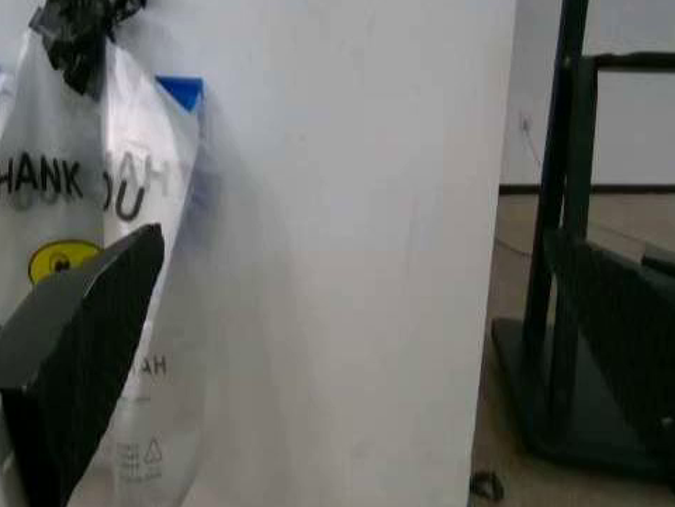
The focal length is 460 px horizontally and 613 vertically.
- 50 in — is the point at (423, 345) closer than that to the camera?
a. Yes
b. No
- a
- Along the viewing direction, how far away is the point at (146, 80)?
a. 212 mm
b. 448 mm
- b
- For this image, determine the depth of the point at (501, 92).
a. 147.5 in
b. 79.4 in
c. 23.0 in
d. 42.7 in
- c
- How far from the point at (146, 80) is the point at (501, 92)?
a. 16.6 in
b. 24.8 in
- a
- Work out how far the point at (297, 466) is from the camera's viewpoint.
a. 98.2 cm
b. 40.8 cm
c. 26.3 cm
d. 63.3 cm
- d
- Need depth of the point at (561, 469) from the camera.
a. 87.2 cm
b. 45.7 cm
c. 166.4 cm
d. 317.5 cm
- a
